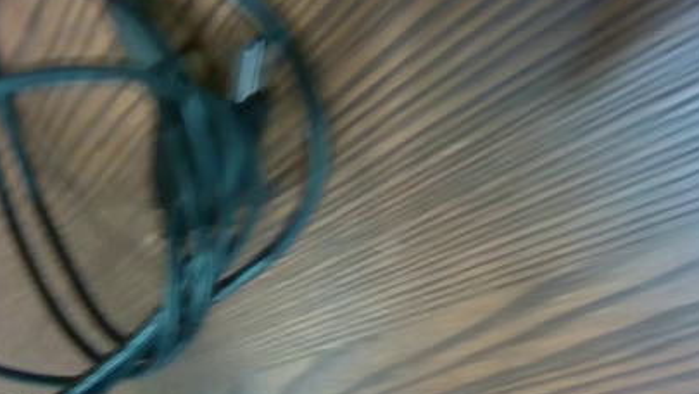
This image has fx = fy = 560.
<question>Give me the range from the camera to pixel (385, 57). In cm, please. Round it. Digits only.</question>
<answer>13</answer>
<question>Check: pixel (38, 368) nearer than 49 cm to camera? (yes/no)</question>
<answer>yes</answer>
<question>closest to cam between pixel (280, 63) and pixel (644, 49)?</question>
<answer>pixel (644, 49)</answer>
